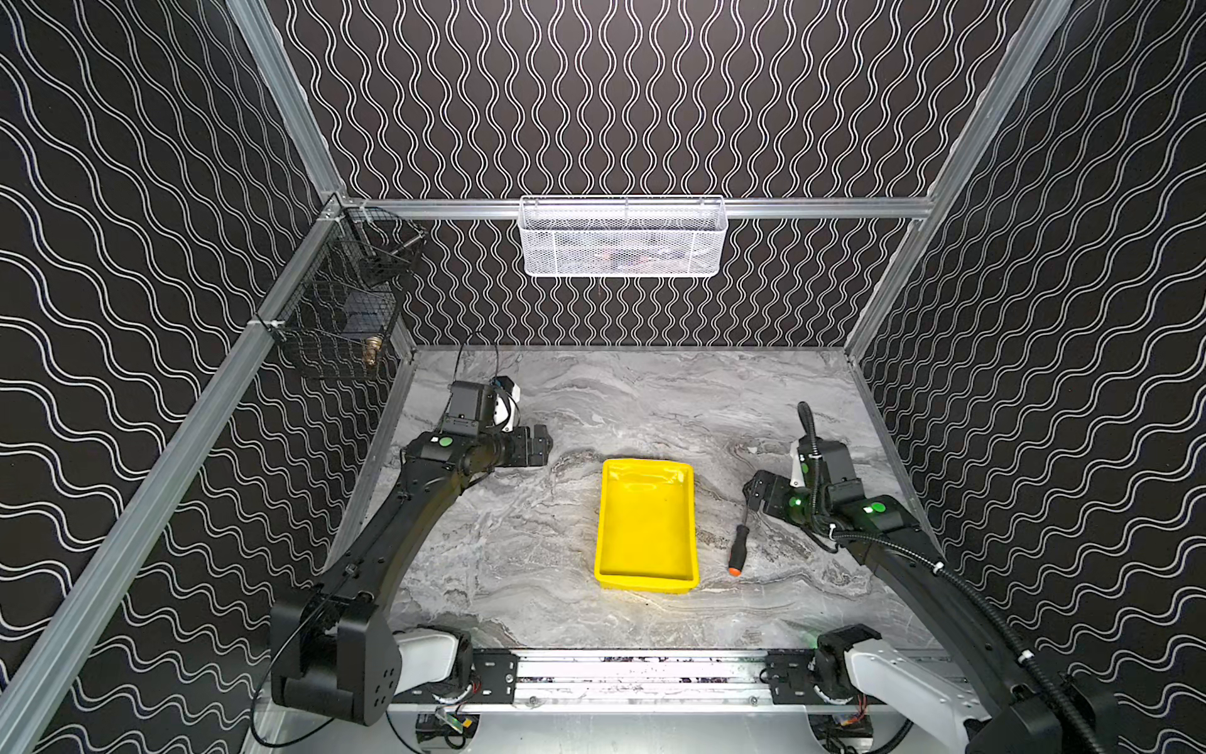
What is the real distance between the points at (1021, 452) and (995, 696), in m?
0.48
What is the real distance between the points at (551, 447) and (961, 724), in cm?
61.6
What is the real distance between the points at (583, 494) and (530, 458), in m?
0.26
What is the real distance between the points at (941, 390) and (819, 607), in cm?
49.4
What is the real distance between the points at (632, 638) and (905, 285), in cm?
96.0
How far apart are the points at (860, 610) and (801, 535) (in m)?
0.15
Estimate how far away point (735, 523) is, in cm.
93.0
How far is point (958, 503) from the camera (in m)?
0.88
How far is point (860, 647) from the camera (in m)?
0.64
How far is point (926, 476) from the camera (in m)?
0.98
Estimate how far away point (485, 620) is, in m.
0.82
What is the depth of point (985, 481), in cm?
81.6
